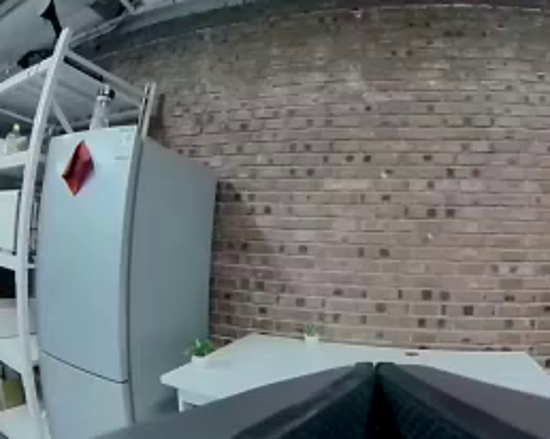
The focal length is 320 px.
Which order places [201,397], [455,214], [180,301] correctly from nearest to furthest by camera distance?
[201,397]
[455,214]
[180,301]

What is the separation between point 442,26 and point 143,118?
161.0 centimetres

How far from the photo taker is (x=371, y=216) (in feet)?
4.259

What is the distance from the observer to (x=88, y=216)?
3.577 feet

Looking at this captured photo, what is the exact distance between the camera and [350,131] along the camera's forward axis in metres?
1.365

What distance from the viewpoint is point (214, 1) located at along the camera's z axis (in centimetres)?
176.7

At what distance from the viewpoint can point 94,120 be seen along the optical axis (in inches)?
49.16

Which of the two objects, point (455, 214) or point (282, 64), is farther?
point (282, 64)

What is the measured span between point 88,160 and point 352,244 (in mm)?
1049

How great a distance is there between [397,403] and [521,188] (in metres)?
1.365

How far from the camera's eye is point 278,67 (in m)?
1.544

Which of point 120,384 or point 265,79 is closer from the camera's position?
point 120,384

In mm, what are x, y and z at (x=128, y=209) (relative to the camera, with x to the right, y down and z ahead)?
(-475, -29, 1054)

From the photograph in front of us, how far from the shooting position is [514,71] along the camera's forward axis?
1080 mm

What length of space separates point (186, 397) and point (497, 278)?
3.984 feet

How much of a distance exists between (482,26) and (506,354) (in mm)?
1499

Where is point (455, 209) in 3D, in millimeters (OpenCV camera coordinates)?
(724, -38, 1159)

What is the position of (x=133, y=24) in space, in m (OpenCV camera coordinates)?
(-1.035, -1.304, 2.031)

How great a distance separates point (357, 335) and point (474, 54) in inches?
54.47

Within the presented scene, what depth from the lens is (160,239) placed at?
1.204 metres

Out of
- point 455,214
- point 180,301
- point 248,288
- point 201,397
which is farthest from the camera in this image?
point 248,288

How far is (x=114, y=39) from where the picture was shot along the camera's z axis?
2106mm

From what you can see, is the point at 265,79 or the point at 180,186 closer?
the point at 180,186
